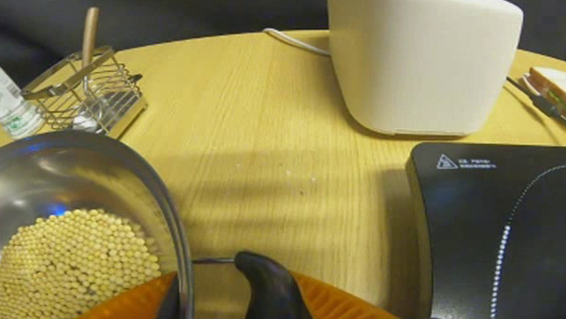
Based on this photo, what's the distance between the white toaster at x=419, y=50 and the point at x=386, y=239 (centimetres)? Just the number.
14.5

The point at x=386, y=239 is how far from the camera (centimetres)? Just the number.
17.5

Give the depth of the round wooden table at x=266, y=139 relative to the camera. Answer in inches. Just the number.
9.8

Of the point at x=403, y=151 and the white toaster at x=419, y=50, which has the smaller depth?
white toaster at x=419, y=50

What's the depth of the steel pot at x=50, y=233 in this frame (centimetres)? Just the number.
16.4

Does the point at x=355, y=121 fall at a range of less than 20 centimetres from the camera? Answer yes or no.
no

